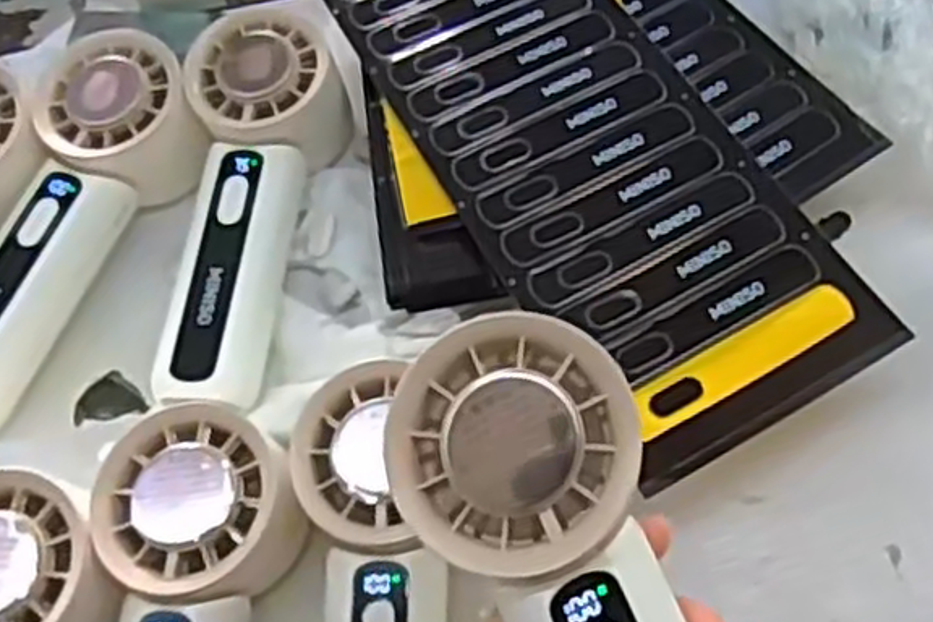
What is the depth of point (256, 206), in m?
0.393
